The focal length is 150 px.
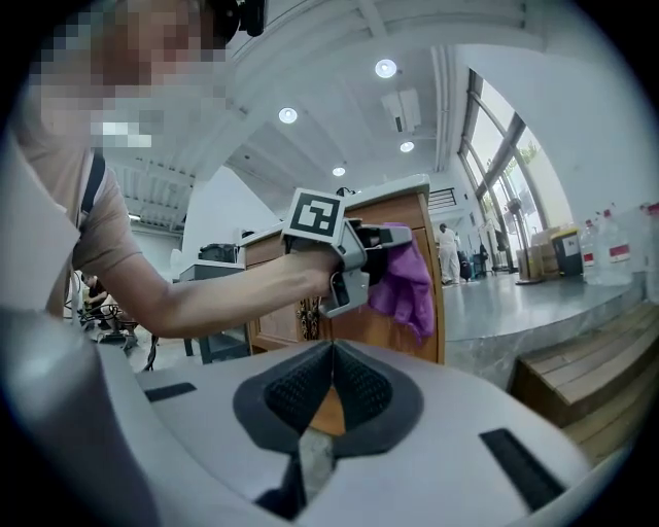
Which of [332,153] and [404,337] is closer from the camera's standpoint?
[404,337]

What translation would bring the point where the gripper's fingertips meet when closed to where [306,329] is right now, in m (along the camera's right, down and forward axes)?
(-0.059, 0.109, 0.259)

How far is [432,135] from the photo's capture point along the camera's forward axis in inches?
157.65

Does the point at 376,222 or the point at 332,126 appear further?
the point at 332,126

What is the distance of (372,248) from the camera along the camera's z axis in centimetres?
20.5

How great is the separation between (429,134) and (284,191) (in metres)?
7.52

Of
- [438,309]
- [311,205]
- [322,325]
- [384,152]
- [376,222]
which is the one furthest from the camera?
[384,152]

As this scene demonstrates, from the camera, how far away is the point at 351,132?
478.6cm

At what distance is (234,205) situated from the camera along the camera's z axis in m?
3.59

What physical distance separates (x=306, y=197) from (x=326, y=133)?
6.80 meters

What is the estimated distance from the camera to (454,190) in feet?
15.54

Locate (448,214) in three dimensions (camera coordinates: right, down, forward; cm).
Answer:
(435.5, -190.1, 492.1)

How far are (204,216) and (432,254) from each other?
3.40m

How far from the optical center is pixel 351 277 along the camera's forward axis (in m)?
0.19

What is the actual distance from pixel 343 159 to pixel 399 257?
760.0 centimetres

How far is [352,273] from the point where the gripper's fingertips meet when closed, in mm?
103

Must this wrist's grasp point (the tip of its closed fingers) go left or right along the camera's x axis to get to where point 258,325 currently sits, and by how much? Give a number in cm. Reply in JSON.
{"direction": "left", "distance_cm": 24.5}

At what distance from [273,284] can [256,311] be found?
0.134 ft

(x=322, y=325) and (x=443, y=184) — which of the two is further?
(x=443, y=184)

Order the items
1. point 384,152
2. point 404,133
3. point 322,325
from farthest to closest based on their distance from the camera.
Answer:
point 384,152
point 404,133
point 322,325

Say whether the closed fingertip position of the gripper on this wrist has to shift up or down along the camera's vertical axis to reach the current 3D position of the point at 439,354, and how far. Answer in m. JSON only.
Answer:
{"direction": "down", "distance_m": 0.113}

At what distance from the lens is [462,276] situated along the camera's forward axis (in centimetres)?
308.6

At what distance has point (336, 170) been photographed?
583.7 cm

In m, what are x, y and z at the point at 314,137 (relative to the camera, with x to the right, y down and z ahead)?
(-0.723, -4.984, 5.035)

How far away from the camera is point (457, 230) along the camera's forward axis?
5.05 metres

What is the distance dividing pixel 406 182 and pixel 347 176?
8.09 metres

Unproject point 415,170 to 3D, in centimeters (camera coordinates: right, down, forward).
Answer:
(353.7, -406.6, 560.1)
